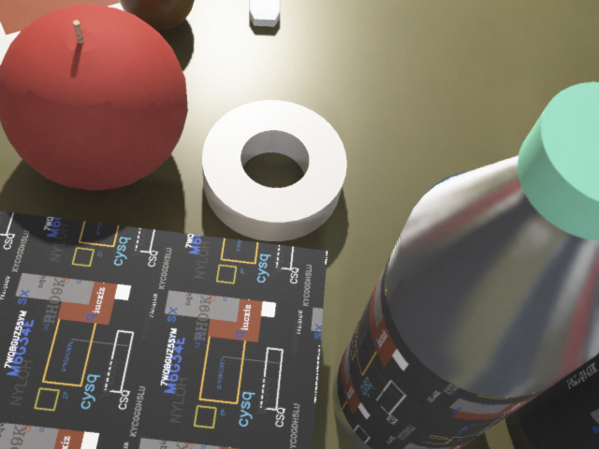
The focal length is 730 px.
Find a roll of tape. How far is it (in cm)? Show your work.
Pixel: (280, 137)
Edges: (203, 170), (345, 170)
Size in pixels = 345 − 203 = 142 px
Physical size ≈ 6.5 cm
Depth = focal length × physical size / size in pixels = 730 × 6.5 / 142 = 33.4 cm
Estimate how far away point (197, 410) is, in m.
0.27
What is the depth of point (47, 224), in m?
0.30
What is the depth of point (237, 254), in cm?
29.8
